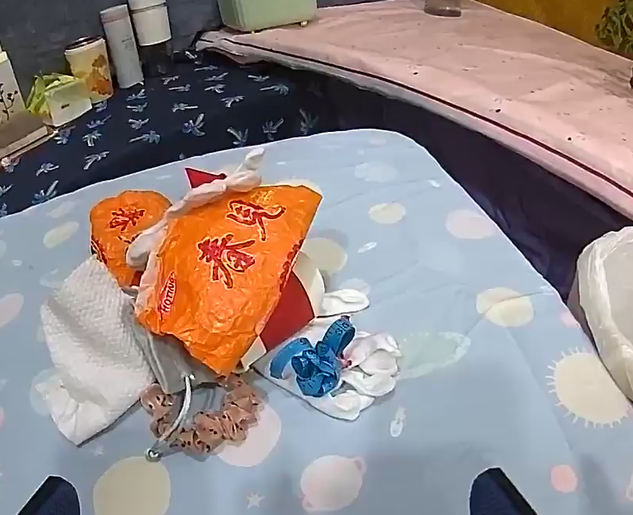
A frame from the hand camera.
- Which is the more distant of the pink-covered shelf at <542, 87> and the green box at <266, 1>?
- the green box
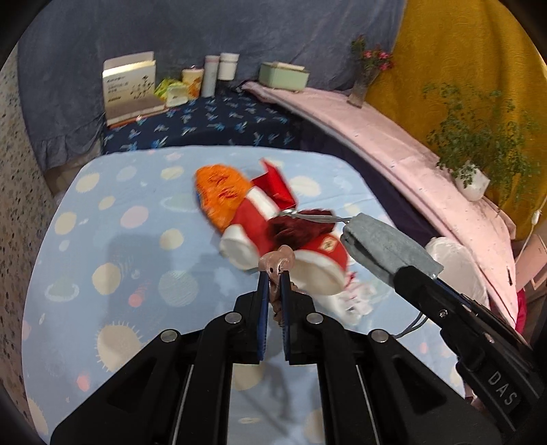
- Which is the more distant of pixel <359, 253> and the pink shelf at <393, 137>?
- the pink shelf at <393, 137>
